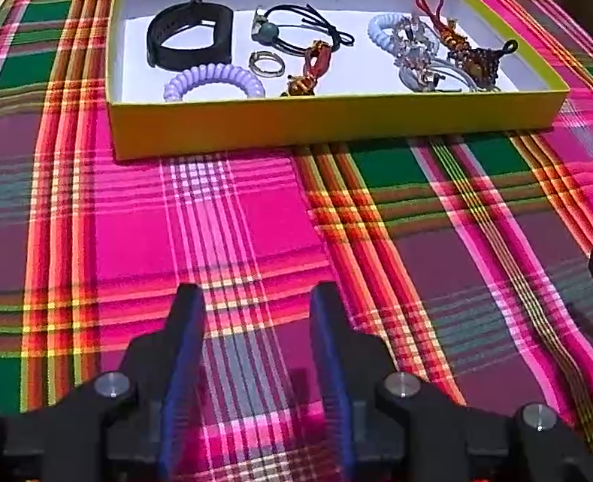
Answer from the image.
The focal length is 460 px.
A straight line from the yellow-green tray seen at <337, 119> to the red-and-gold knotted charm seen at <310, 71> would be 57 mm long.
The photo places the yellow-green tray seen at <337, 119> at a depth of 218 mm.
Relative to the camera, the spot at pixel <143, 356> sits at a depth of 90 mm.
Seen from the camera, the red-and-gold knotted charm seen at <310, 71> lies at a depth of 257 mm.
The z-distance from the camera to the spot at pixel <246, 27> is 288 mm.
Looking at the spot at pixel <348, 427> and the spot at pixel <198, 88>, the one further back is the spot at pixel <198, 88>.
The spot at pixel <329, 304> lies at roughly 115 mm from the camera.
